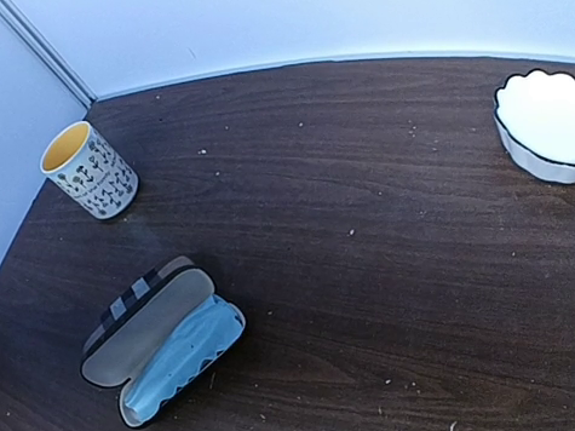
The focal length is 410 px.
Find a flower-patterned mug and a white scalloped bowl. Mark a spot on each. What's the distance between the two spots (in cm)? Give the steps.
Flower-patterned mug: pixel (79, 160), depth: about 47.5 cm
White scalloped bowl: pixel (552, 118), depth: about 32.7 cm
Offset in the image plane: about 53.5 cm
Depth offset = 47.5 - 32.7 = 14.8 cm
Total distance = sqrt(offset in the image plane^2 + depth offset^2) = sqrt(53.5^2 + 14.8^2) = 55.5 cm
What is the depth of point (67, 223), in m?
0.617
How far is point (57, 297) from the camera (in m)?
0.542
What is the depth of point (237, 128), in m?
0.542
